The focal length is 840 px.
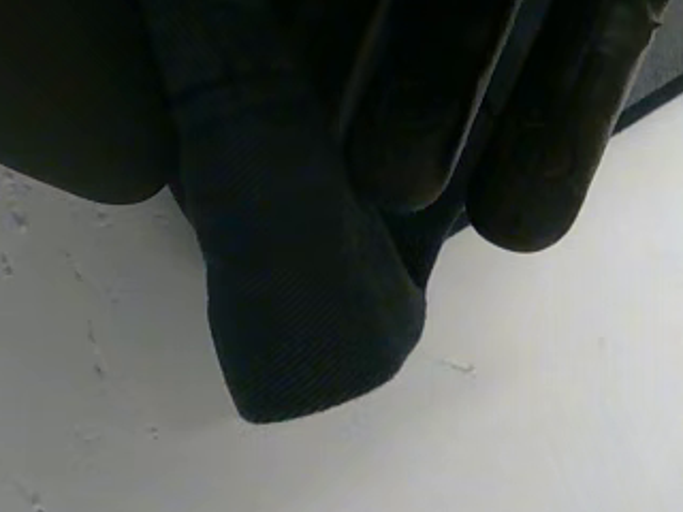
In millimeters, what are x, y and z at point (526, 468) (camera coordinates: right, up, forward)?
(34, -39, 161)

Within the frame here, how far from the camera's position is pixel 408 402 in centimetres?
15.0

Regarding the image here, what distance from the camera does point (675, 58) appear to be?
192mm

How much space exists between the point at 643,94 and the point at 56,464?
14.1 centimetres

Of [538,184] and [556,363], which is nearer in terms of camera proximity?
[538,184]

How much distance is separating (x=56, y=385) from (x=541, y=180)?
76 millimetres

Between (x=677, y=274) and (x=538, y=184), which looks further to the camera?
(x=677, y=274)

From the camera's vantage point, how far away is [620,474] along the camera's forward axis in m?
0.17

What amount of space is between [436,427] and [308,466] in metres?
0.03

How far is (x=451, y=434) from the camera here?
15.4cm

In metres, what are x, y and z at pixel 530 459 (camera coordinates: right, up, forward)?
(0.035, -0.038, 0.161)

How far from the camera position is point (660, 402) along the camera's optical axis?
17.9cm

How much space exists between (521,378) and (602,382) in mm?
20

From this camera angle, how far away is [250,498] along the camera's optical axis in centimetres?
13.5

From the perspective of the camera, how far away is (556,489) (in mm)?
164

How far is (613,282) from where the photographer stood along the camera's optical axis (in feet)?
0.58

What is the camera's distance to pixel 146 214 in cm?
13.2

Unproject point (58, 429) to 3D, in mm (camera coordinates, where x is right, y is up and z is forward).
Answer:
(-42, -26, 122)

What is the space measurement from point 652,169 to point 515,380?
2.29 inches

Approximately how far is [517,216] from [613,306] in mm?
64
